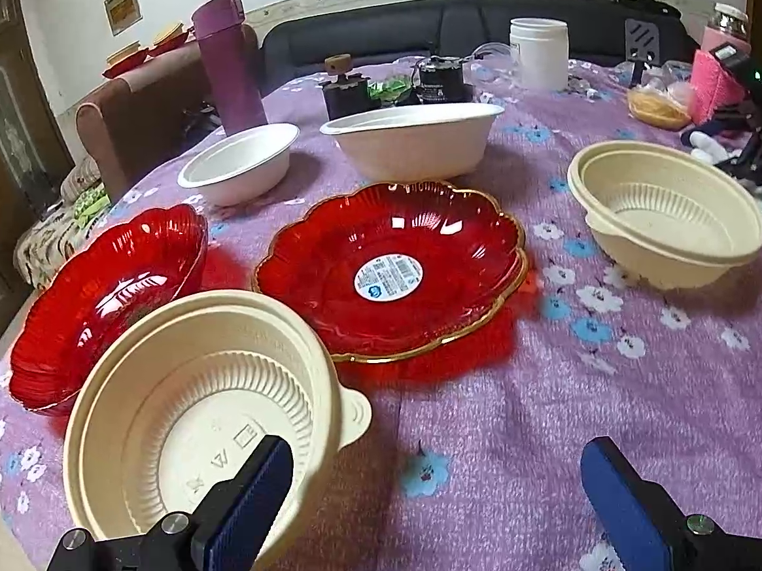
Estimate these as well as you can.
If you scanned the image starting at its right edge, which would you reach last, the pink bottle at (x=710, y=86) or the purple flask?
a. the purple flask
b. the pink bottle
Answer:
a. the purple flask
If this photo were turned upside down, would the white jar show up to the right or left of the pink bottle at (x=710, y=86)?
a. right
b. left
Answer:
a. right
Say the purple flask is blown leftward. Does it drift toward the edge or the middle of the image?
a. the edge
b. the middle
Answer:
a. the edge
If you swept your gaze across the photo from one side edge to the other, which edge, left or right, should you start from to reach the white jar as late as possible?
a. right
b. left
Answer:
b. left
